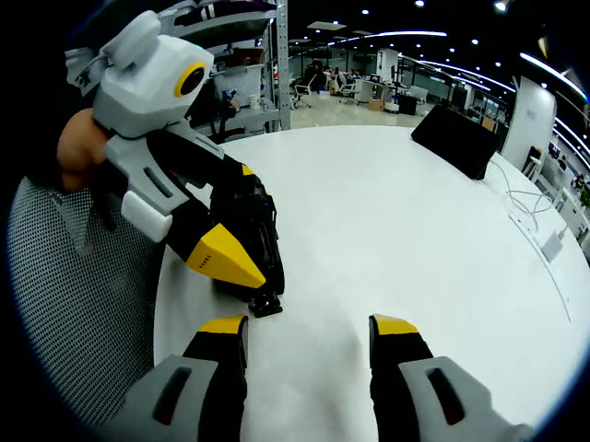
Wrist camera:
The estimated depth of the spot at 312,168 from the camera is 12.4 in.
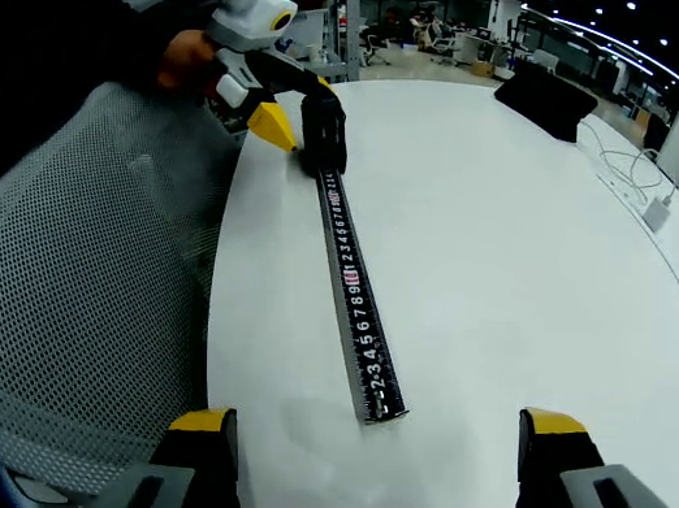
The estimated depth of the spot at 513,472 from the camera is 4.3 in.
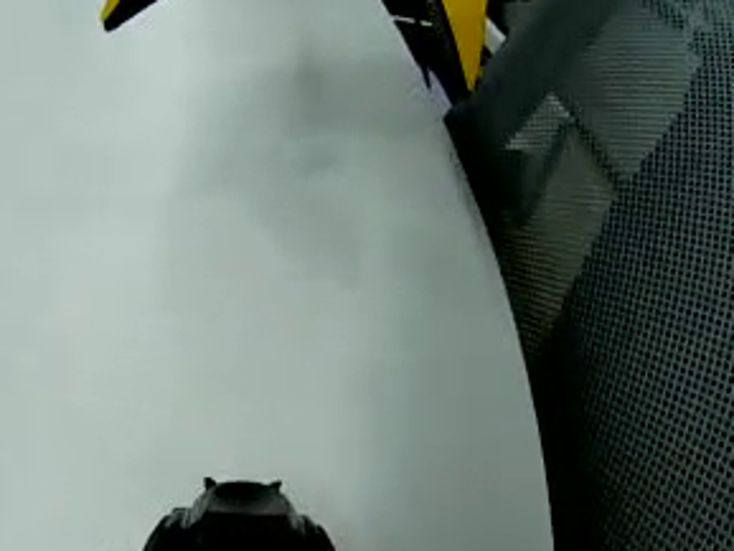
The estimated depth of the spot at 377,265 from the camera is 9.9 in.
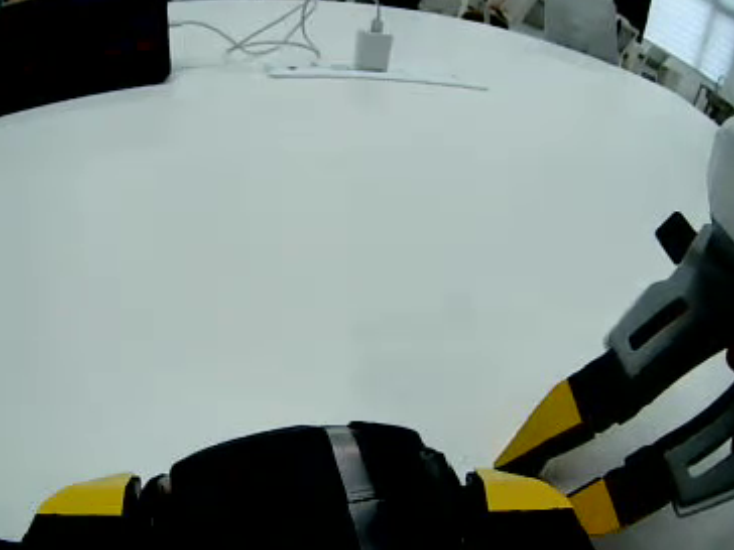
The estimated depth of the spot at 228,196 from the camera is 10.6 in.
